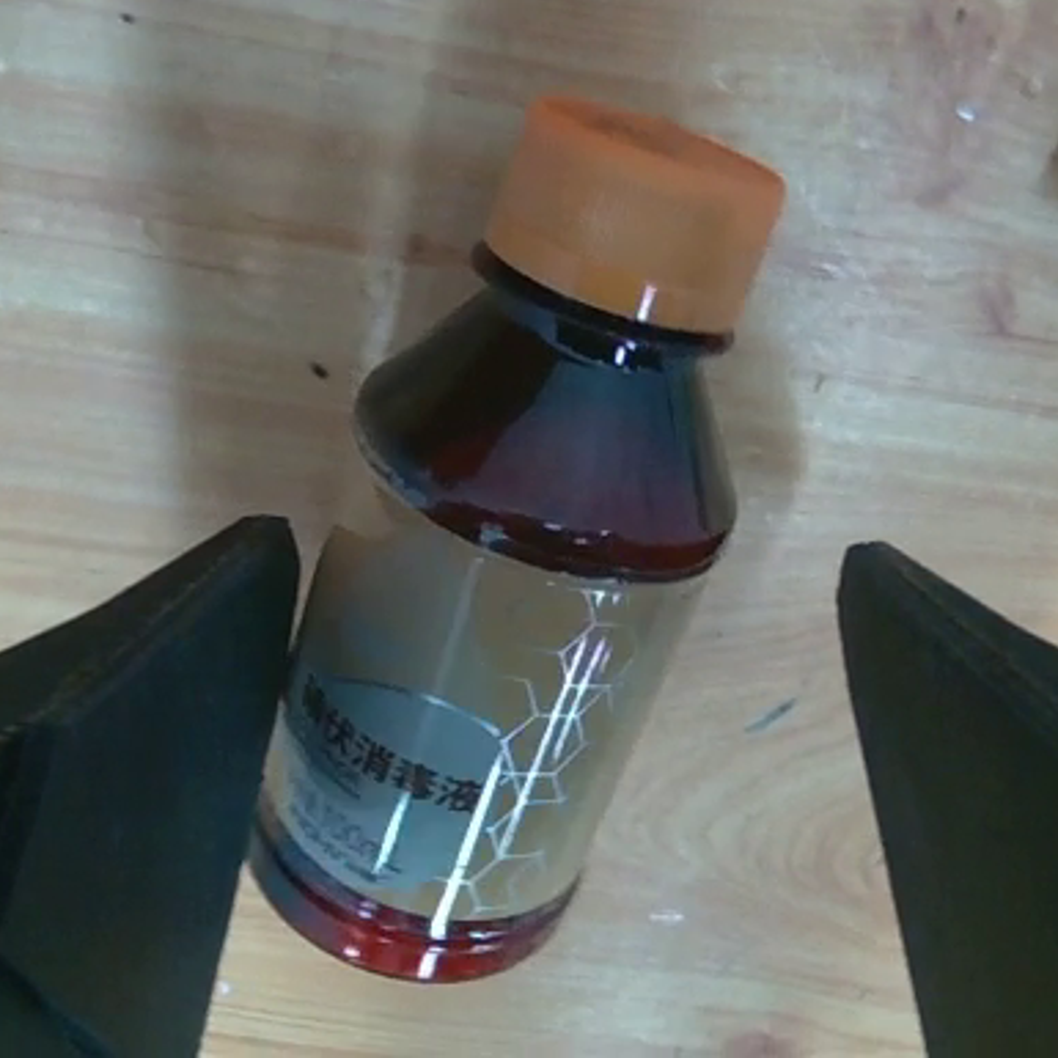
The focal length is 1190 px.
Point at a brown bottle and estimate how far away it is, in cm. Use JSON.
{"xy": [518, 561], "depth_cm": 11.6}
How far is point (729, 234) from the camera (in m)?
0.116
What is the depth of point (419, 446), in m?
0.116
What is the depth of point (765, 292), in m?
0.154
